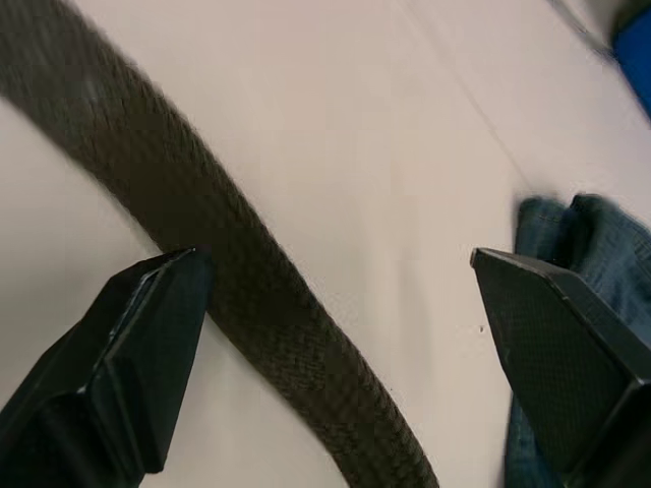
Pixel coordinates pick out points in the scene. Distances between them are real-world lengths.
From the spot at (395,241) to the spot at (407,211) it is 18 mm.
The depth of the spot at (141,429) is 65 mm.
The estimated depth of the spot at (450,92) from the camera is 234 mm.
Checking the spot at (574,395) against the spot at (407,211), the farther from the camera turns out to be the spot at (407,211).
